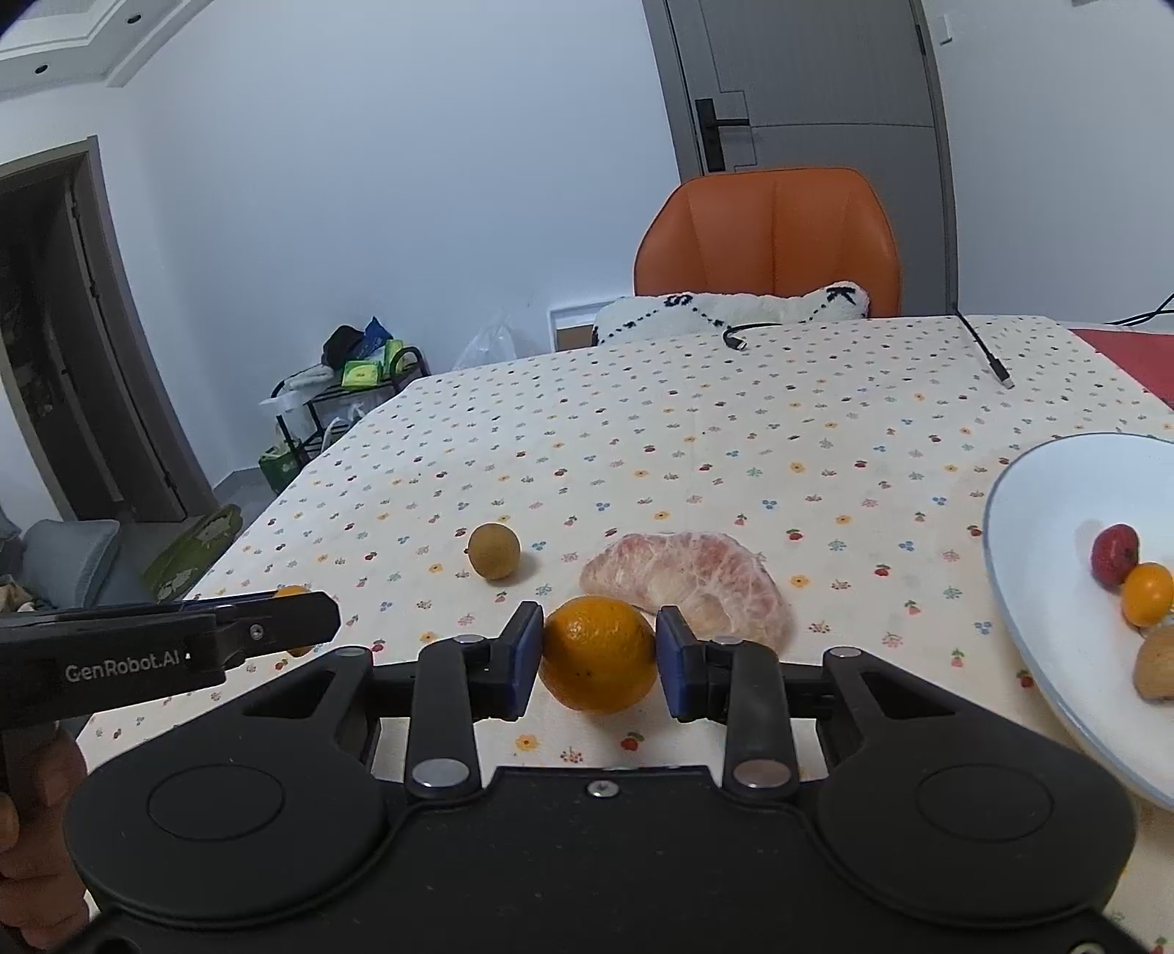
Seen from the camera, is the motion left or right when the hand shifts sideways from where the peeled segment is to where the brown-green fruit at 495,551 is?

left

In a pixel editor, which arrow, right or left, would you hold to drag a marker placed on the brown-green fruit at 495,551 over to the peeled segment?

right

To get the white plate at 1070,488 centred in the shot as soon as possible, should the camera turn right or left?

right

